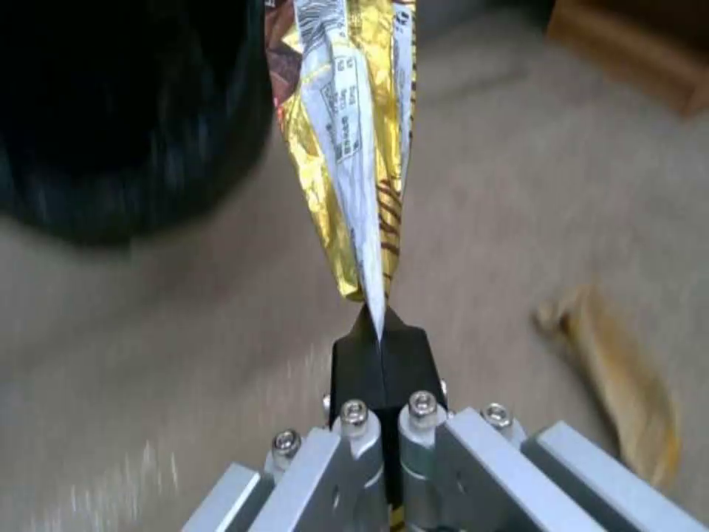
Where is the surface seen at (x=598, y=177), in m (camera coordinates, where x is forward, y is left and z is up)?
(0.668, -0.448, 0.117)

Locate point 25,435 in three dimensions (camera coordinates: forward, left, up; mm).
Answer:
(335, 307, -121)

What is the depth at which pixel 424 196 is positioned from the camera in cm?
59.4

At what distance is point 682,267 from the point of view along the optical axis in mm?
545

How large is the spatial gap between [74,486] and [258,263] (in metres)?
0.252

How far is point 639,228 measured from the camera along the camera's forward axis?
23.26 inches

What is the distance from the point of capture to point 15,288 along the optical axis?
426 millimetres

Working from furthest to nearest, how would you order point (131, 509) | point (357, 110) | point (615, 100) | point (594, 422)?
1. point (615, 100)
2. point (594, 422)
3. point (131, 509)
4. point (357, 110)

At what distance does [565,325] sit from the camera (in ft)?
1.374

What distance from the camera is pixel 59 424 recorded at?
344mm

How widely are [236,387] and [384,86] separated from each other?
12.80 inches

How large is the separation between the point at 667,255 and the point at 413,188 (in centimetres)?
39.6

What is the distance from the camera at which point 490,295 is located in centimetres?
48.2

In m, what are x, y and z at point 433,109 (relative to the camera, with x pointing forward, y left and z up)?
(0.765, -0.163, 0.240)

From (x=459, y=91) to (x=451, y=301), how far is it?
495mm

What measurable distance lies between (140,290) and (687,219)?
846 mm

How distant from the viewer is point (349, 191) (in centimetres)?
11.4

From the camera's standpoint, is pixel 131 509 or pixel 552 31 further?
pixel 552 31

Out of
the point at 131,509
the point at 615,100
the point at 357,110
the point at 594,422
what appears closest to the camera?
the point at 357,110

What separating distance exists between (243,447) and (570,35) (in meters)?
1.109

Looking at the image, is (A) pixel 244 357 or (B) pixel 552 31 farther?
(B) pixel 552 31

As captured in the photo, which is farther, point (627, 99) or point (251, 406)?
point (627, 99)

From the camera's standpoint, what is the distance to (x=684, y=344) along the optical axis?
46.1 centimetres
